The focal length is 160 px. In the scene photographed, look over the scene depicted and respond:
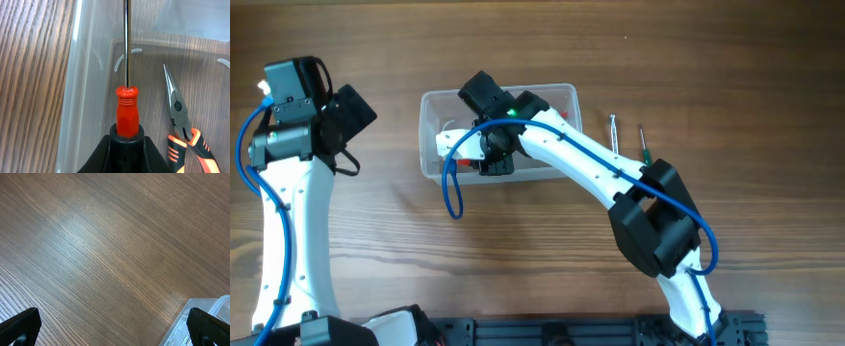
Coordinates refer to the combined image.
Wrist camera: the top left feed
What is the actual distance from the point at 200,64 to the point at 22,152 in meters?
0.219

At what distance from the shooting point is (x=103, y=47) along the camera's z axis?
0.174 m

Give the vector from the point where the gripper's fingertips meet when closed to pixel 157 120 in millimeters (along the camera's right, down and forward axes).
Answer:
(41, 4, 77)

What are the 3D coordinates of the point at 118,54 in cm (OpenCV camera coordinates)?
(0.4, -3.6, 17.4)

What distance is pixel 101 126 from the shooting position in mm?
172

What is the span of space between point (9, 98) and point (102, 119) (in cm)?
10.1

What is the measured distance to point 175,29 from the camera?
174 millimetres

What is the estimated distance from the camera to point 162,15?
0.573 ft

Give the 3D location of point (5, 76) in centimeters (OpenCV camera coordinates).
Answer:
(-11.6, -1.1, 17.4)

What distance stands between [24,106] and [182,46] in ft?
0.612

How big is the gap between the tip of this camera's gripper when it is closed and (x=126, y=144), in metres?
0.017

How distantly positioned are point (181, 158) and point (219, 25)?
0.160 m

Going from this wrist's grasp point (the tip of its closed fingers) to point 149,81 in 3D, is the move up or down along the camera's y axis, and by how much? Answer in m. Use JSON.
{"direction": "up", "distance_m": 0.040}

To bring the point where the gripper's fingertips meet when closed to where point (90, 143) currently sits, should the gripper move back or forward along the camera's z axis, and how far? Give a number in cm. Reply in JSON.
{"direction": "forward", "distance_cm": 7.7}

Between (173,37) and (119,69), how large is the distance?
7.2 centimetres

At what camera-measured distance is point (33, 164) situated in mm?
171

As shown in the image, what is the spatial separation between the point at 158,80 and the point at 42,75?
0.127 m

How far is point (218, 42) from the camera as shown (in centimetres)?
17.4

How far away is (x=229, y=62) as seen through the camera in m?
0.173

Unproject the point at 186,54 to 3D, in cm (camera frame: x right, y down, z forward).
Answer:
(8.2, -3.7, 17.4)

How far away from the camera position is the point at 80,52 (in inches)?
6.84

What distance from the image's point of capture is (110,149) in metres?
0.083
